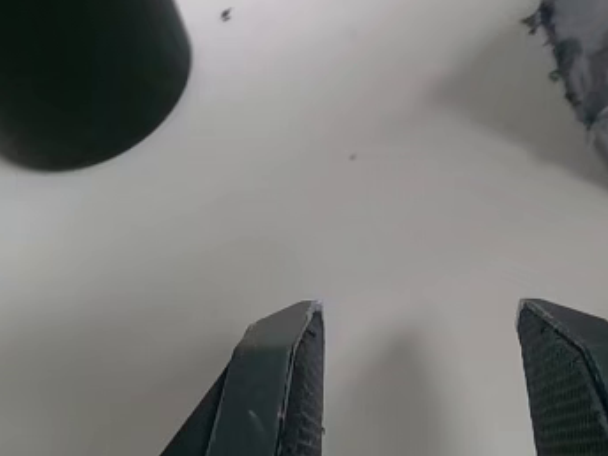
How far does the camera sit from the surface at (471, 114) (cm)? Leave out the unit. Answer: 14.9
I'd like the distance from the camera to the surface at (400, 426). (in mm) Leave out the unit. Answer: 109
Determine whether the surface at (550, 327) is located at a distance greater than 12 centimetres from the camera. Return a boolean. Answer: False
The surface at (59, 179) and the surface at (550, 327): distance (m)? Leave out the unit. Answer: 0.119
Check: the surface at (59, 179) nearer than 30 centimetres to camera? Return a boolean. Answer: True
